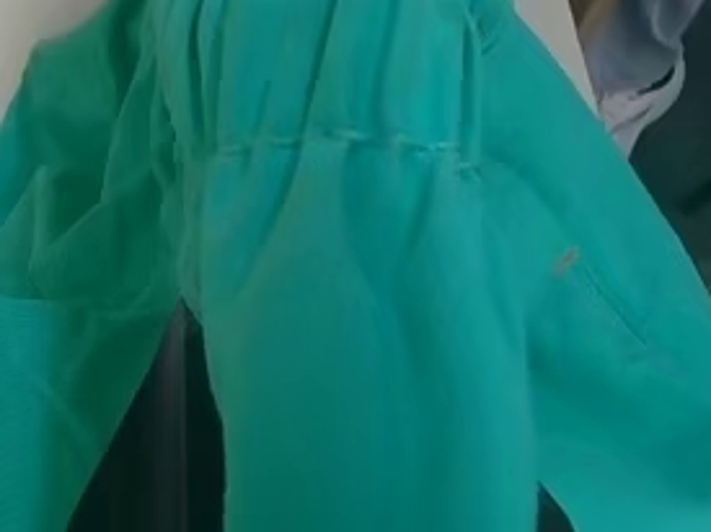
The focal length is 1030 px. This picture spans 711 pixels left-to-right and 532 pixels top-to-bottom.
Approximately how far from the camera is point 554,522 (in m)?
0.067

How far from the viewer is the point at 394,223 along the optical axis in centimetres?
7.0

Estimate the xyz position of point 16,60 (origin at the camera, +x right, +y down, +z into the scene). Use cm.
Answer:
(-9.9, -6.0, 28.6)

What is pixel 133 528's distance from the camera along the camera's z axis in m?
0.063

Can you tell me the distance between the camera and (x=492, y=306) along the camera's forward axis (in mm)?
68

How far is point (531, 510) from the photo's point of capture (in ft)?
0.214

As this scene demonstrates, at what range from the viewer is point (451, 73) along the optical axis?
79 millimetres

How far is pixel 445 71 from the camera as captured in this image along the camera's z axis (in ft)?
0.258

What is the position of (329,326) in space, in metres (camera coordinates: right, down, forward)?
(-0.002, 0.004, 0.066)

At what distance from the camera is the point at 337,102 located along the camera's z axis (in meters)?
0.076

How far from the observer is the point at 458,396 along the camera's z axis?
6.4cm

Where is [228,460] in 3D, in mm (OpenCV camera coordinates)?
(-8, 12, 66)
